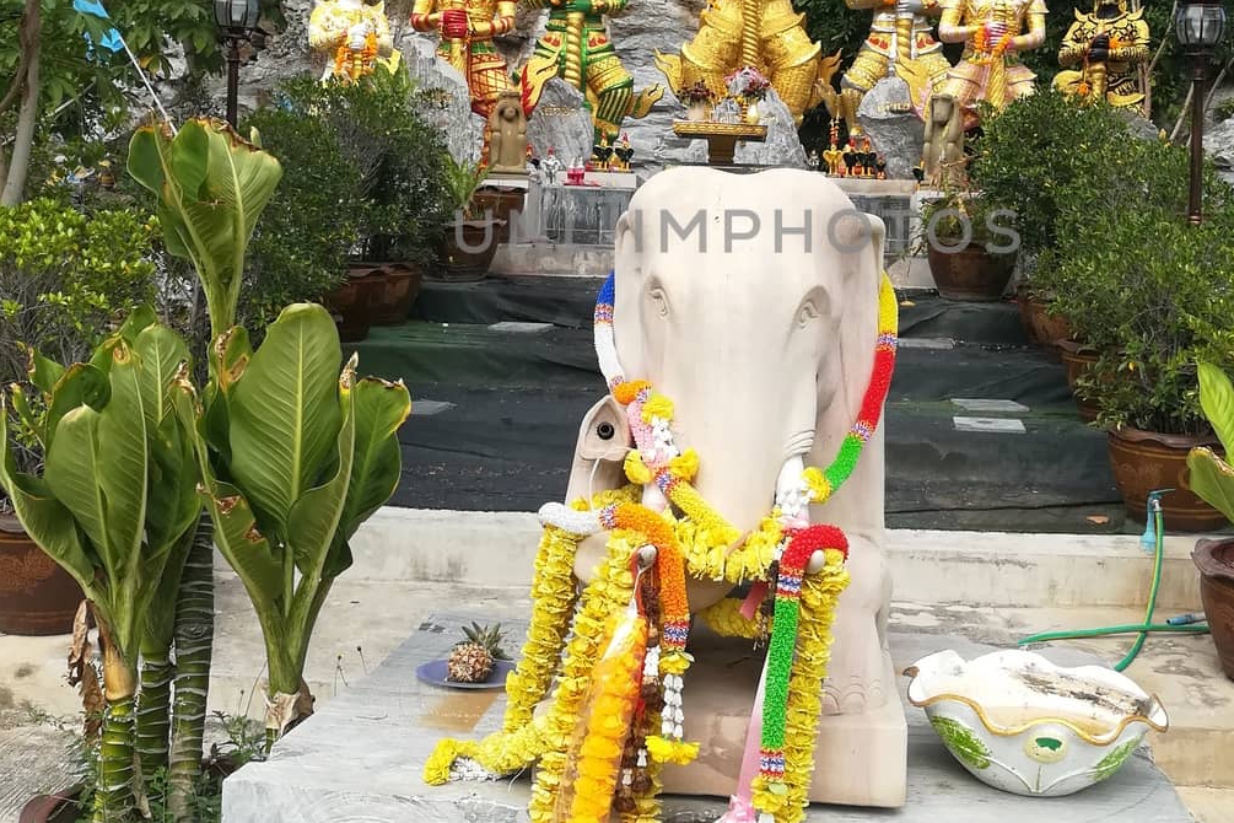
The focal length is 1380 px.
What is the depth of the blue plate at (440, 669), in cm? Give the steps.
Edge pixels: (414, 674), (508, 674)
Actual size ~ 18.7 cm
Size in the image = 508 - 414 = 94 px
Distance = focal length * actual size / size in the image = 1380 * 18.7 / 94 = 274.5 cm
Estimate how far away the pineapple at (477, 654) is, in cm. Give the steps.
Edge pixels: (474, 622), (474, 685)
Actual size ~ 12.6 cm
Size in the image = 685 - 622 = 63 px
Distance = focal length * actual size / size in the image = 1380 * 12.6 / 63 = 276.0 cm
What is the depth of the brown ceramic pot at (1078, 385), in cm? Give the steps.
Edge pixels: (1066, 340), (1095, 420)
Actual size ~ 38.8 cm
Size in the image = sqrt((1095 - 1066)**2 + (420 - 340)**2) = 85 px
Distance = focal length * actual size / size in the image = 1380 * 38.8 / 85 = 629.9 cm
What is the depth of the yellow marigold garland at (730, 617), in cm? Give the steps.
Edge pixels: (698, 614), (770, 614)
Actual size ~ 11.5 cm
Size in the image = 770 - 698 = 72 px
Distance = focal length * actual size / size in the image = 1380 * 11.5 / 72 = 220.4 cm
